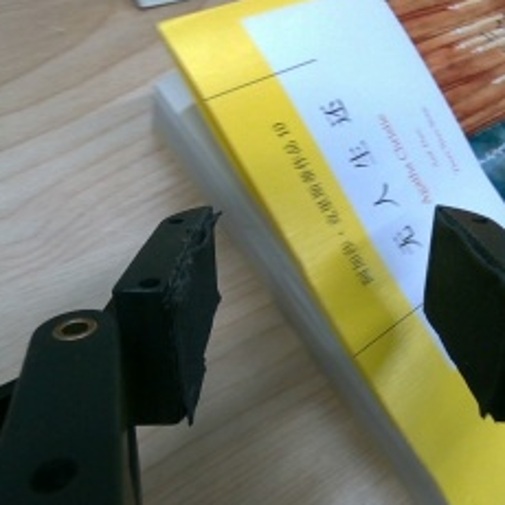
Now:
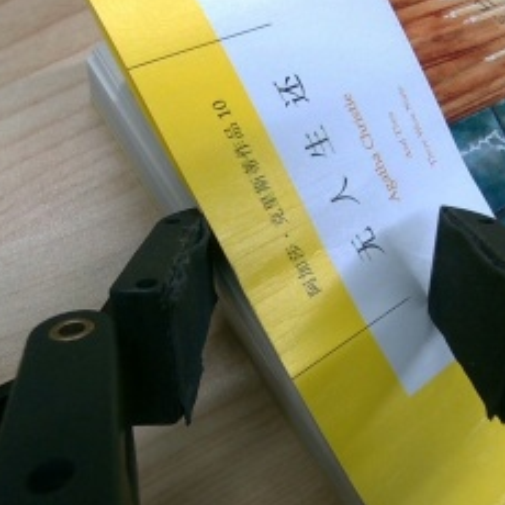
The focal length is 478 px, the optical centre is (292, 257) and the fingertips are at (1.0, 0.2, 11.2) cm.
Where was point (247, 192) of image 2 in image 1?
[306, 197]
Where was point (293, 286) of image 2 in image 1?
[349, 276]
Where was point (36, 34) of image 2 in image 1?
[102, 73]
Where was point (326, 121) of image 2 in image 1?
[366, 138]
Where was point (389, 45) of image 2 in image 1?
[413, 73]
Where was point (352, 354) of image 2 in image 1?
[401, 335]
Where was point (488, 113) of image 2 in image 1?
[499, 127]
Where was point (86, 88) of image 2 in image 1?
[149, 118]
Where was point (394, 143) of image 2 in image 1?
[422, 155]
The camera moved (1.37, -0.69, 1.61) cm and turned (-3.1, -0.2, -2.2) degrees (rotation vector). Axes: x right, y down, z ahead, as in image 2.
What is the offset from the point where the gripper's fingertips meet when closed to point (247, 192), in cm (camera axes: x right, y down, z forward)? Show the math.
Match in image 1: (306, 197)
Lens distortion: small
With the camera's turn undone = (306, 197) rotated by (3.1, 0.2, 2.2) degrees = (311, 171)
Shift in x = 311 - 247 = 64 px
Pixels from centre = 311 - 292 = 19 px
Depth = (focal length * move right - pixels from centre * move ahead) / shift = (478 * 1.37 - 19 * 1.61) / 64 = (654.86 - 30.59) / 64 = 624.27 / 64 = 9.8 cm
Right of the camera = (x - centre x) * depth / focal length = (247 - 292) * 9.8 / 478 = -0.9 cm
Down from the camera = (y - centre y) * depth / focal length = (192 - 257) * 9.8 / 478 = -1.3 cm
Offset = (right, down, depth) - fingertips = (-0.9, -1.3, 9.8) - (1.0, 0.2, 11.2) = (-1.9, -1.5, -1.4) cm
Between the fingers? no
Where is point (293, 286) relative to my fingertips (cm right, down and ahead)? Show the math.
Match in image 1: (349, 276)
Lens distortion: small
With the camera's turn undone = (349, 276) rotated by (3.1, 0.2, 2.2) degrees = (350, 252)
Shift in x = 350 - 293 = 57 px
Pixels from centre = 350 - 292 = 58 px
Depth = (focal length * move right - pixels from centre * move ahead) / shift = (478 * 1.37 - 58 * 1.61) / 57 = (654.86 - 93.38) / 57 = 561.48 / 57 = 9.9 cm
Right of the camera = (x - centre x) * depth / focal length = (293 - 292) * 9.9 / 478 = 0.0 cm
Down from the camera = (y - centre y) * depth / focal length = (286 - 257) * 9.9 / 478 = 0.6 cm
Offset = (right, down, depth) - fingertips = (0.0, 0.6, 9.9) - (1.0, 0.2, 11.2) = (-1.0, 0.4, -1.3) cm
Between the fingers? yes
